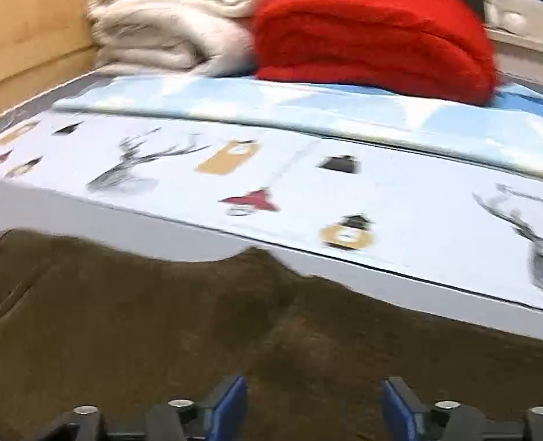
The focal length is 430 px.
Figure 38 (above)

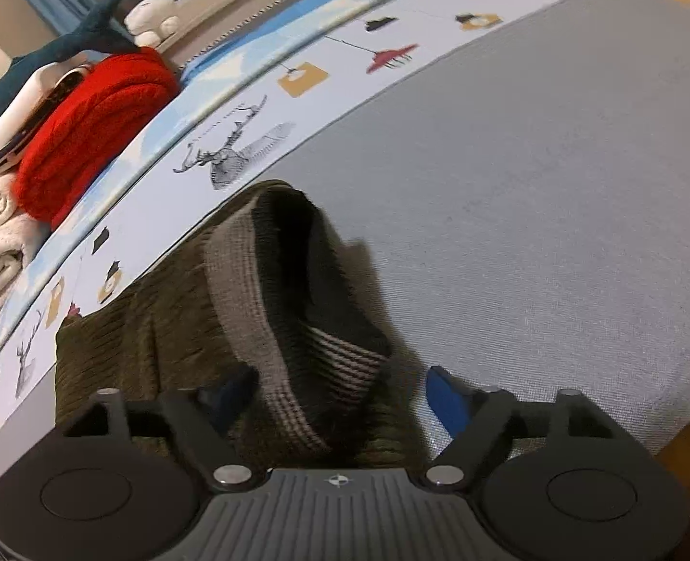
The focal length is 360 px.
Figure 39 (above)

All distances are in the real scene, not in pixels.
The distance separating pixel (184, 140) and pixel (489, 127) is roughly 21.3 inches.
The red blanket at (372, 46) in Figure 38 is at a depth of 35.1 inches.
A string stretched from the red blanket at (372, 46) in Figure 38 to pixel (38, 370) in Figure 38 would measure 34.4 inches.
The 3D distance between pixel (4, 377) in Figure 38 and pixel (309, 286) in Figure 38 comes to 10.4 inches.
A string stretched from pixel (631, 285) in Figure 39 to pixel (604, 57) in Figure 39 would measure 10.1 inches.
